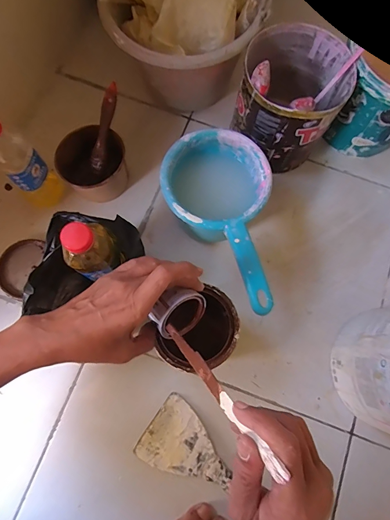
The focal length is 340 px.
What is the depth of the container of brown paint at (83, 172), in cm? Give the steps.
Edges: (92, 124), (93, 201)
Actual span ≈ 12.0 cm
Span in the image = √((93 - 92)² + (201 - 124)²) = 77 px
Depth = focal length × actual span / span in the image = 340 × 12.0 / 77 = 53.0 cm
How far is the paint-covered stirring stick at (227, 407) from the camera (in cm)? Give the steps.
Edges: (169, 324), (286, 482)
Actual span ≈ 15.5 cm
Span in the image = √((286 - 169)² + (482 - 324)²) = 197 px
Depth = focal length × actual span / span in the image = 340 × 15.5 / 197 = 26.8 cm
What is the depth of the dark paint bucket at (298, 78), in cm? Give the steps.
Edges: (330, 32), (253, 141)
Actual span ≈ 20.3 cm
Span in the image = √((330 - 253)² + (141 - 32)²) = 133 px
Depth = focal length × actual span / span in the image = 340 × 20.3 / 133 = 51.9 cm
